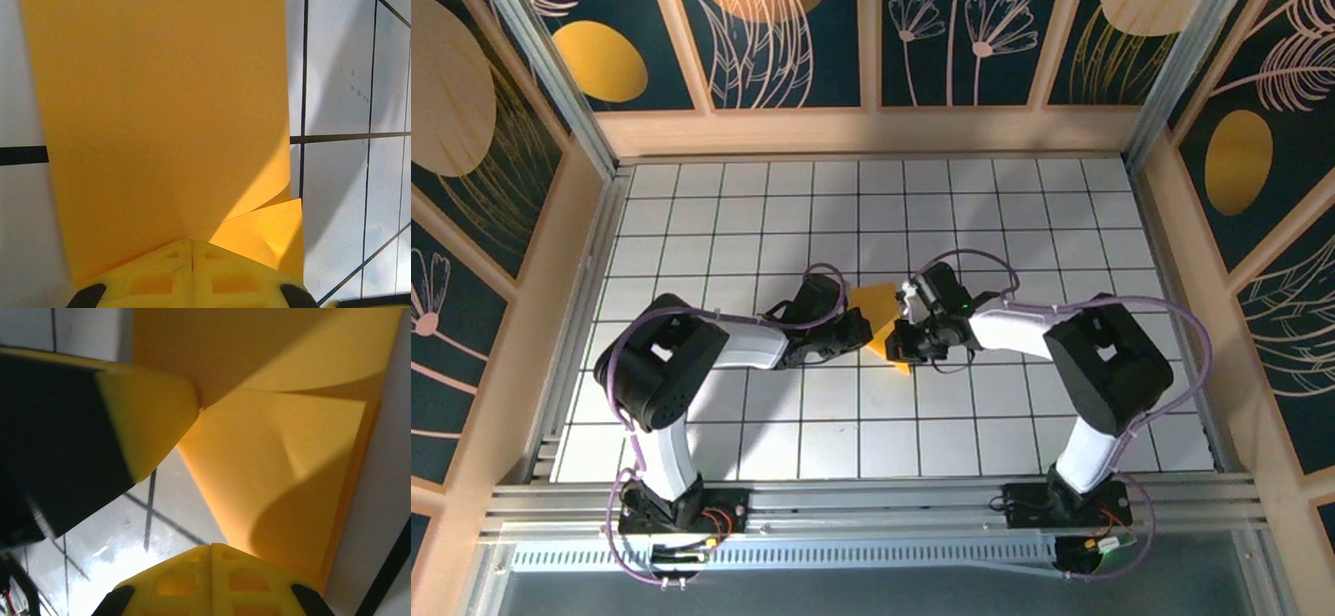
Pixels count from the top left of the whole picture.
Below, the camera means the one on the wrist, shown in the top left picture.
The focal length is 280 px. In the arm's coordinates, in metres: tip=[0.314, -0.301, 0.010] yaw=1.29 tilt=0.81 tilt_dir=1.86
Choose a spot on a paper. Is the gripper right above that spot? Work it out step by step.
Paper: at (165, 109)
Spot straight below the gripper: (185, 252)
Error right in the picture ≈ -0.008 m
Error up in the picture ≈ 0.048 m
Picture right, in the arm's axes = (cos(yaw), sin(yaw)) = (cos(1.29), sin(1.29)) = (0.277, 0.961)
Picture up, in the arm's axes = (-sin(yaw), cos(yaw)) = (-0.961, 0.277)
Move = error right × picture right + error up × picture up = -0.008 × (0.277, 0.961) + 0.048 × (-0.961, 0.277) = (-0.048, 0.006) m
Target = tip + move = (0.314, -0.301) + (-0.048, 0.006) = (0.266, -0.295) m
Distance to move = √((-0.048)² + 0.006²) = 0.048 m
Lined up (within 0.02 m)? 0.048 ≥ 0.02, so no
